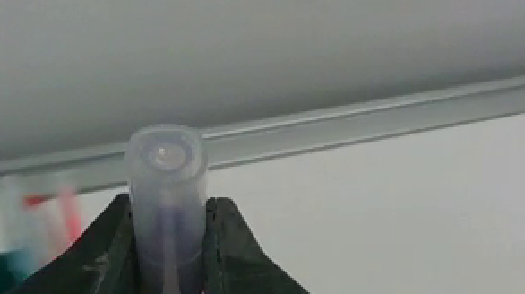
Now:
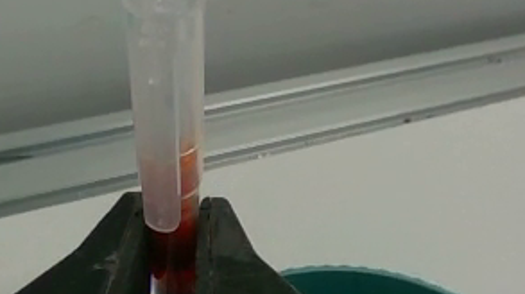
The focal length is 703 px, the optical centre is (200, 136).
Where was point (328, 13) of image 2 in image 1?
[144, 97]
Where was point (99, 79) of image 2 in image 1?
out of view
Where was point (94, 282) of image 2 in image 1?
on the gripper
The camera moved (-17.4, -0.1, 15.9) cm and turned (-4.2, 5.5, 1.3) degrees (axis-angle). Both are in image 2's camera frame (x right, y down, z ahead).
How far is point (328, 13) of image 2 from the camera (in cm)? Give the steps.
In image 1: (144, 97)
Lens distortion: small
Without the rotation = (144, 97) rotated by (4.2, -5.5, -1.3) degrees = (73, 46)
Shift in x = 73 − 328 = -255 px
Pixels from centre = 73 − 200 = -127 px
Depth = (focal length × move right − pixels from centre × move ahead) / shift = (703 × (-17.4) − (-127) × 15.9) / (-255) = (-12232.2 − (-2019.3)) / (-255) = -10212.9 / (-255) = 40.1 cm
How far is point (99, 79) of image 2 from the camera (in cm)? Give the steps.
In image 1: out of view, so can't triangulate
Depth by eye ≈ 37.4 cm
